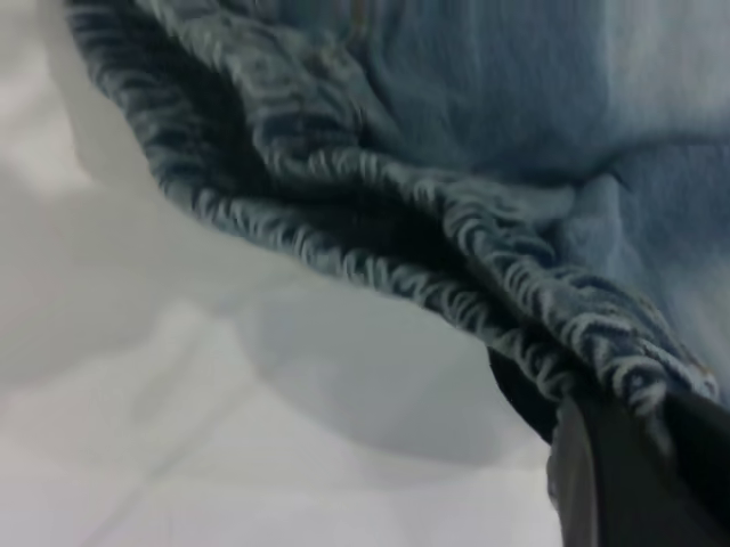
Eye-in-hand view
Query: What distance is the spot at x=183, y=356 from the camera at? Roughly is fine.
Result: 10in.
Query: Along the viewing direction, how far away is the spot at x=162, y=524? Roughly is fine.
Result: 11in.
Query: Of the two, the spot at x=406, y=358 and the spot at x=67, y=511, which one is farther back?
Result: The spot at x=406, y=358.
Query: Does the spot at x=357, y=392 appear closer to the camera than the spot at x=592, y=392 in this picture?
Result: No.
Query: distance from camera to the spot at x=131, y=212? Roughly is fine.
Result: 10in.
